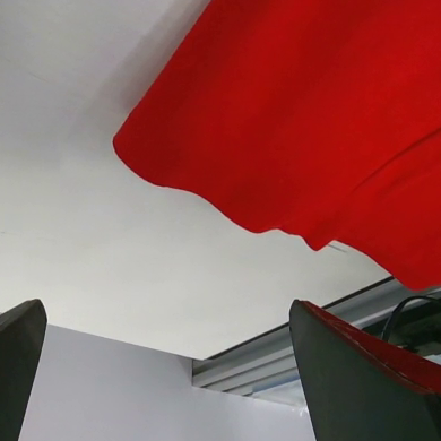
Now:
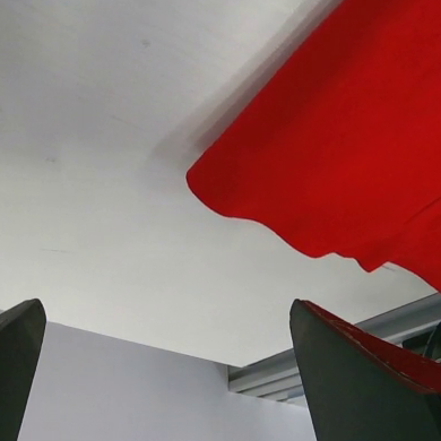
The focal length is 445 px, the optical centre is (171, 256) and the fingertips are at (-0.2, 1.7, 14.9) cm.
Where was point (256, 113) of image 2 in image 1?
[179, 66]
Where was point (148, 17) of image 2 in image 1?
out of view
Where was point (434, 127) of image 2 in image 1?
[366, 85]
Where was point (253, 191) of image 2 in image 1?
[184, 157]
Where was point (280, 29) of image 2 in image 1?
out of view
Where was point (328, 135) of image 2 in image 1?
[256, 93]
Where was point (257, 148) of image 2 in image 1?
[183, 108]
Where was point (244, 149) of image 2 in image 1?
[170, 109]
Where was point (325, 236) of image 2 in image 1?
[265, 210]
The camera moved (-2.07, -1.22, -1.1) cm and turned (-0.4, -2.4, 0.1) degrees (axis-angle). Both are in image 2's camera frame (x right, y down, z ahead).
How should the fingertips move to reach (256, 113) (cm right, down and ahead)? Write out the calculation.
Same point in image 1: (179, 66)
Lens distortion: small
Without the rotation = (179, 66) rotated by (0.4, 2.4, -0.1) degrees = (197, 62)
Shift in x = 197 - 256 = -59 px
Pixels from centre = 197 - 171 = 26 px
Depth = (focal length × move right - pixels from centre × move ahead) / shift = (445 × (-2.07) - 26 × (-1.1)) / (-59) = (-921.15 - (-28.6)) / (-59) = -892.55 / (-59) = 15.1 cm
Right of the camera = (x - centre x) × depth / focal length = (256 - 171) × 15.1 / 445 = 2.9 cm
Down from the camera = (y - centre y) × depth / focal length = (113 - 256) × 15.1 / 445 = -4.9 cm
Offset = (right, down, depth) - fingertips = (2.9, -4.9, 15.1) - (-0.2, 1.7, 14.9) = (3.1, -6.6, 0.2) cm
Between the fingers? no
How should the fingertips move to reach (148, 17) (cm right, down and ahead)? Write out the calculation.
Same point in image 1: out of view, so can't triangulate
Estimated depth ≈ 13.3 cm
Right of the camera = (x - centre x) × depth / focal length = (148 - 171) × 13.3 / 445 = -0.7 cm
Down from the camera = (y - centre y) × depth / focal length = (17 - 256) × 13.3 / 445 = -7.1 cm
Offset = (right, down, depth) - fingertips = (-0.7, -7.1, 13.3) - (-0.2, 1.7, 14.9) = (-0.5, -8.8, -1.6) cm
Between the fingers? no
